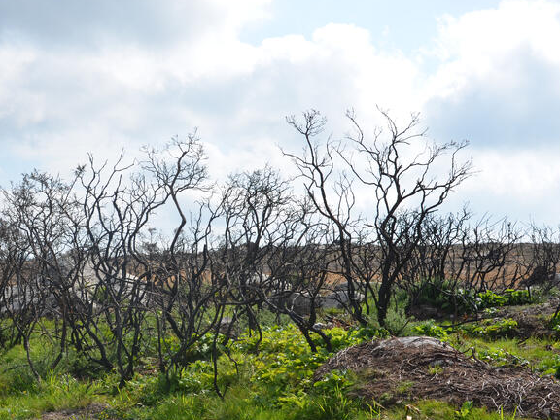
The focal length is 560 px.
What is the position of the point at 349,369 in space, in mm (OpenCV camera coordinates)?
(742, 1710, 5961)

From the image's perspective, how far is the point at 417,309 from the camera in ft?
42.5

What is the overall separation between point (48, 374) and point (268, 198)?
4930 mm

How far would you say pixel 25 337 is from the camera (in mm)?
7927

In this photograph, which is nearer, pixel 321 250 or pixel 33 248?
pixel 33 248

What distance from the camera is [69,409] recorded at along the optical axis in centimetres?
659

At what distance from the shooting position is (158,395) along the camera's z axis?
22.3 feet

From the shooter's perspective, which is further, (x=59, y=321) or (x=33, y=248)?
(x=59, y=321)

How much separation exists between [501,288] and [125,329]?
39.0ft

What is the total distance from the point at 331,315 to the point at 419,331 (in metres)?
4.67

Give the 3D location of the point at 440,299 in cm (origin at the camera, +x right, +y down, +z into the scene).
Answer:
(375, 210, 1303)

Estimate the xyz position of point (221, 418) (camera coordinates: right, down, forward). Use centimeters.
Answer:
(-62, 219, 585)

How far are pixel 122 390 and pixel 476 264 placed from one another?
1087cm

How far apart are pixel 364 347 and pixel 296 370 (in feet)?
2.83

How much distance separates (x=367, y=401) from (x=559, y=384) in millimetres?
1839

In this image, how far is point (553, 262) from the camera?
17.3m

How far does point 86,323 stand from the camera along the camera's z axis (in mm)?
8383

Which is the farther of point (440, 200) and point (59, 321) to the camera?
point (59, 321)

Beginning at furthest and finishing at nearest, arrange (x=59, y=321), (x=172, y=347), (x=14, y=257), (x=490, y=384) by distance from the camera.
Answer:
(x=59, y=321) > (x=14, y=257) > (x=172, y=347) > (x=490, y=384)

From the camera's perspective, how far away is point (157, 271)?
8.12 metres

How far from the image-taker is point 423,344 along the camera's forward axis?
6511mm

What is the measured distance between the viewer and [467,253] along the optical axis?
1718 cm

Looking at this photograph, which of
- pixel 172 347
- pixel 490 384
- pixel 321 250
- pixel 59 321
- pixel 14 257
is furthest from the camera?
pixel 321 250
